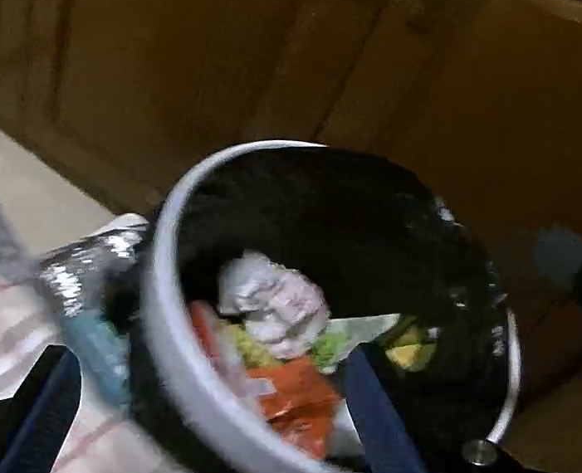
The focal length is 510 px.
From the lens, point column 546, row 166 is about fifty centimetres away.
From the lens, the crumpled paper ball at pixel column 275, row 295 is about thirty-three centimetres away.
From the lens, the white-rimmed bin at pixel column 173, row 340 is about nineteen centimetres away.
From the lens, the orange wrapper at pixel column 295, row 407 is about twenty-eight centimetres away.
